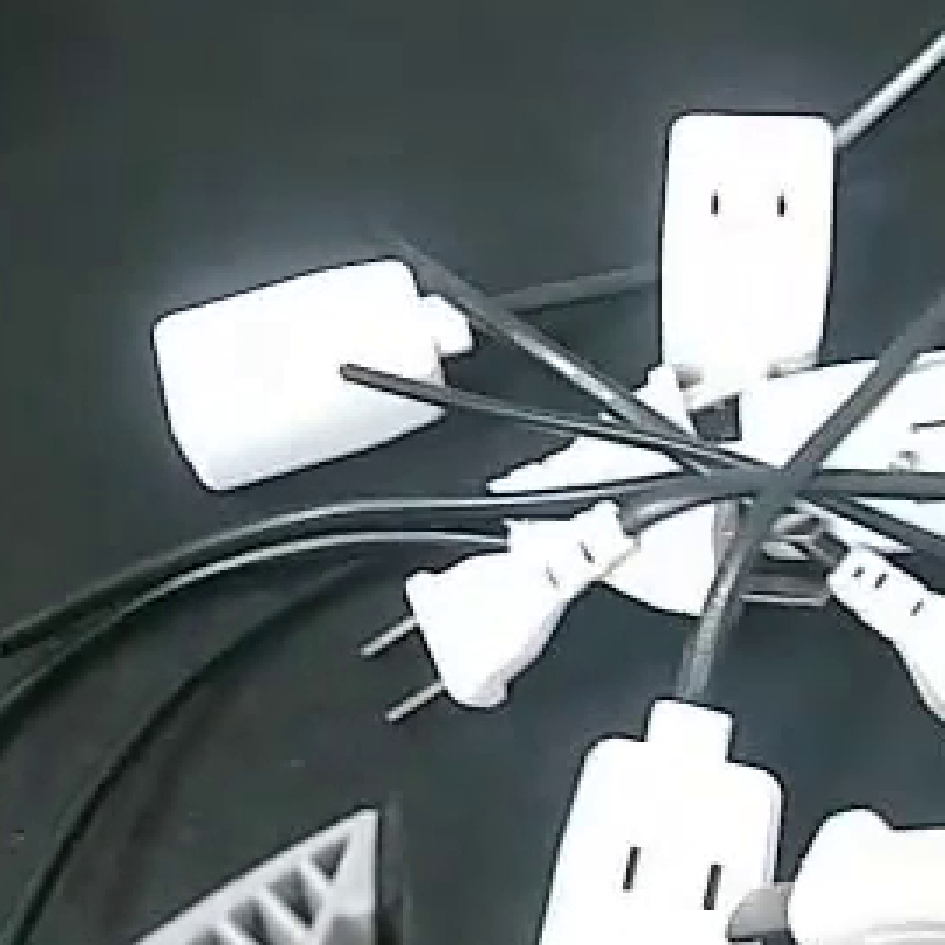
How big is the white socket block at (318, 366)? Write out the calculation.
Actual size ~ 5.6 cm
Endpoints: (169, 410), (468, 323)
Apparent size = sqrt((468 - 169)**2 + (410 - 323)**2) = 311 px
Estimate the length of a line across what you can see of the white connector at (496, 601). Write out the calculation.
Actual size ~ 2.0 cm
Endpoints: (474, 557), (527, 664)
Apparent size = sqrt((527 - 474)**2 + (664 - 557)**2) = 119 px
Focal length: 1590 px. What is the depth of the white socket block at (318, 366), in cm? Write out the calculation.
Distance = focal length * actual size / apparent size = 1590 * 5.6 / 311 = 28.6 cm
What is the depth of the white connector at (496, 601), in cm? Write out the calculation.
Distance = focal length * actual size / apparent size = 1590 * 2.0 / 119 = 26.7 cm
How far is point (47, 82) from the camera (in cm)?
34.8
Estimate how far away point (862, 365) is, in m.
0.270
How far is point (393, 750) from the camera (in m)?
0.271
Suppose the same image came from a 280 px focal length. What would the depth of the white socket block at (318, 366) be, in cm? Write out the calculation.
Distance = focal length * actual size / apparent size = 280 * 5.6 / 311 = 5.0 cm
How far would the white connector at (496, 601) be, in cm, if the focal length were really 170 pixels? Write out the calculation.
Distance = focal length * actual size / apparent size = 170 * 2.0 / 119 = 2.9 cm
